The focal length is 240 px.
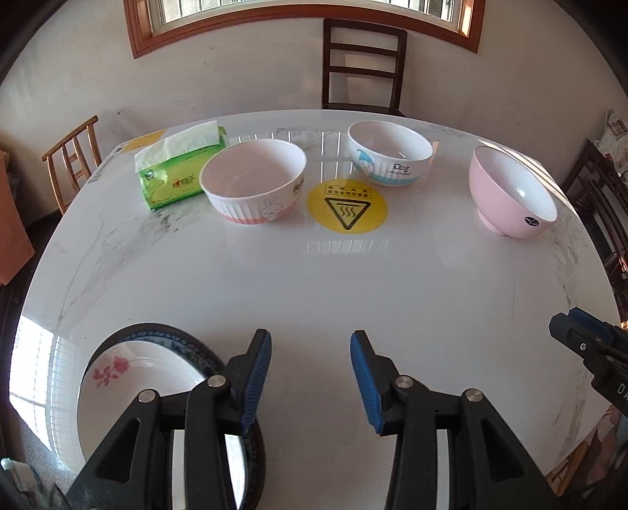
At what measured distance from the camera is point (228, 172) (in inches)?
10.03

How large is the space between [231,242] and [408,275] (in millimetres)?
191

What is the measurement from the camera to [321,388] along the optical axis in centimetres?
17.6

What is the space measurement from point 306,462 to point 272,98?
114.4 centimetres

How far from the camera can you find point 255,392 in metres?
0.081

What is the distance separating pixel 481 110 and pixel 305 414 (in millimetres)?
1459

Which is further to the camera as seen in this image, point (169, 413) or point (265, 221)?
point (265, 221)

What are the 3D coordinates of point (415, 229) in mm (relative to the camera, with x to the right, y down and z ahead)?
(125, -49, 262)

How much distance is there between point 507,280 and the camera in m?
0.225

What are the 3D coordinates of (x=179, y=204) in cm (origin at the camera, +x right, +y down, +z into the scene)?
(-17.9, -9.2, 28.9)

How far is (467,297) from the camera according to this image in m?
0.216

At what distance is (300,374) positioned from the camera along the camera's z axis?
183 mm

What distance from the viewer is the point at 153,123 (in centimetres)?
82.1

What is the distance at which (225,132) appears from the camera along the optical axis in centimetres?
31.2

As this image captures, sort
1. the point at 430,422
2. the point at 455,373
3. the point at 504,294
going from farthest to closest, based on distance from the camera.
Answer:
1. the point at 504,294
2. the point at 455,373
3. the point at 430,422

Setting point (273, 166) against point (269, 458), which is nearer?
point (269, 458)

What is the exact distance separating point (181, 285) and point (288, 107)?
98.7cm
